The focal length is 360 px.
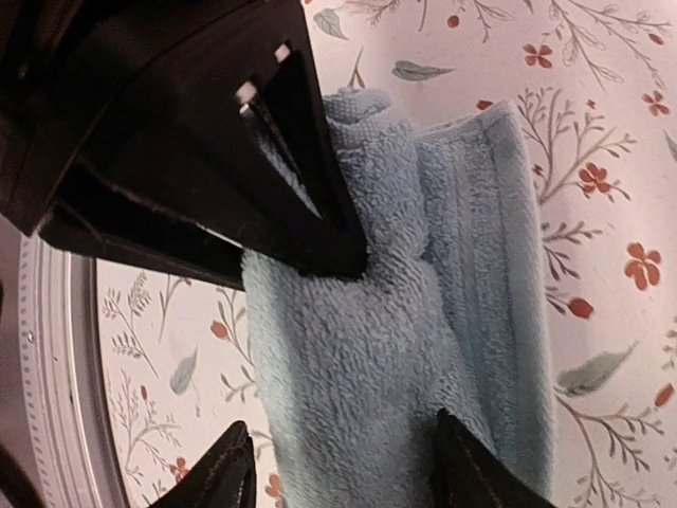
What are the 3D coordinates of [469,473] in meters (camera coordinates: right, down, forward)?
(0.029, 0.050, 0.067)

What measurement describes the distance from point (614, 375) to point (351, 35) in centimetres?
18.3

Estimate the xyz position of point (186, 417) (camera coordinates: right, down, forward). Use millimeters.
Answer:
(-76, 82, 156)

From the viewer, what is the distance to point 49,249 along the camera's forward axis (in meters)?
0.238

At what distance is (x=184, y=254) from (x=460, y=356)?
0.274 feet

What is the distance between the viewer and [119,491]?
0.596 feet

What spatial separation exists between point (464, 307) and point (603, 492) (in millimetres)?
93

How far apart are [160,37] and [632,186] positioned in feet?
0.474

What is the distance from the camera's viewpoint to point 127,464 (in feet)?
0.556

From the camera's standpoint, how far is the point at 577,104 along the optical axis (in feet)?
0.367

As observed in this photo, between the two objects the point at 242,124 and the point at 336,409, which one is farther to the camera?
the point at 336,409

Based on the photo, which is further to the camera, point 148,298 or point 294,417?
point 148,298

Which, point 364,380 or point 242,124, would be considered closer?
point 242,124

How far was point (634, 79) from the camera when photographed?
10.2cm

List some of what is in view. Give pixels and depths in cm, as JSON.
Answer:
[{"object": "blue towel", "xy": [401, 350], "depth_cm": 8.7}]

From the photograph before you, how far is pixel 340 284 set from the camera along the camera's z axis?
0.089 metres

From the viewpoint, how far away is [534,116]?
0.118 m

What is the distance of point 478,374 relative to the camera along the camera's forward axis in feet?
0.336
